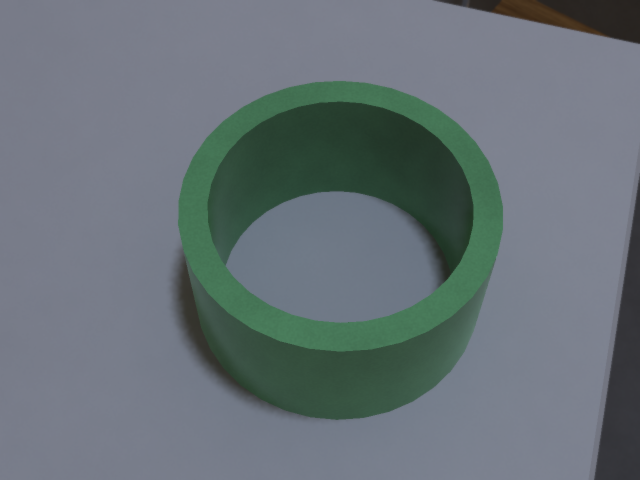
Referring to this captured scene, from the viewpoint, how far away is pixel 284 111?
28.9 cm

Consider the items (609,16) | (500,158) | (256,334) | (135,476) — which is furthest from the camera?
(609,16)

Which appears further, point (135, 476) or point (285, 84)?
point (285, 84)

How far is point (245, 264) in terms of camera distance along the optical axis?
1.038ft

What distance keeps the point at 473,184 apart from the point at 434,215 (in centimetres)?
3.9

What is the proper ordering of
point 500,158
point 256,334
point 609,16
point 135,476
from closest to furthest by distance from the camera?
point 256,334, point 135,476, point 500,158, point 609,16

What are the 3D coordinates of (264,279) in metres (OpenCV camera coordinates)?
(-0.018, 0.013, 0.313)

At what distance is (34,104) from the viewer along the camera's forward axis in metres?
0.353

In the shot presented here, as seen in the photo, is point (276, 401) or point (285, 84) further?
point (285, 84)

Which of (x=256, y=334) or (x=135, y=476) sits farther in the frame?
(x=135, y=476)

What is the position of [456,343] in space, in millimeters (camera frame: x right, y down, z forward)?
(40, 30, 277)

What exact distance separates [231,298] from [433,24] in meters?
0.171

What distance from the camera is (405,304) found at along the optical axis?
12.14 inches

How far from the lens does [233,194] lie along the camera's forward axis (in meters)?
0.300

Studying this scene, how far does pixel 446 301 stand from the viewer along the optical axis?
0.255 metres

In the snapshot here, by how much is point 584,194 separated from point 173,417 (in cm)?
16.0

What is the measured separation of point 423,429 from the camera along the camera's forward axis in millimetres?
286

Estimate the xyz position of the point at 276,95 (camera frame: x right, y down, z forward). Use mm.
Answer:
(-13, -45, 293)

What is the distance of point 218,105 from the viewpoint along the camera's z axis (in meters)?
0.353

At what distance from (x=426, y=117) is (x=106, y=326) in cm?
12.1

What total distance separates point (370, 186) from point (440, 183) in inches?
1.39

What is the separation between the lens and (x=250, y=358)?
0.269 metres

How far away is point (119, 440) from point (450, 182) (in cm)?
12.7
